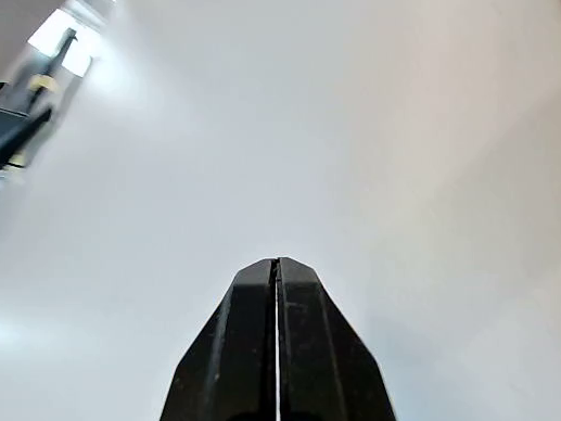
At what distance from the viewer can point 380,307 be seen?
0.114 meters

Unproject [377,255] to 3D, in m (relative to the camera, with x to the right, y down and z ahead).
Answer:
(0.036, 0.017, 0.124)

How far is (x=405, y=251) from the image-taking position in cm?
11.9

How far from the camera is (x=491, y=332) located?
9.6cm

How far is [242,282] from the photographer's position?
0.255 ft

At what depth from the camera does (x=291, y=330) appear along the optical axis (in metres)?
0.064

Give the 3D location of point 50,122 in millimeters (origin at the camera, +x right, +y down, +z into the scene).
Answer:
(-363, -138, 520)

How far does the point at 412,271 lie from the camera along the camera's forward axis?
11.4 cm

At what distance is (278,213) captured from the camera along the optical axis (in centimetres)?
15.7

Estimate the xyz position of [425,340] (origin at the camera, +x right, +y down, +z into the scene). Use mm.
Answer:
(46, 41, 102)

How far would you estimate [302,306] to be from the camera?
6.9cm

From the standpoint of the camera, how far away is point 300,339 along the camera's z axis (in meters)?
0.062
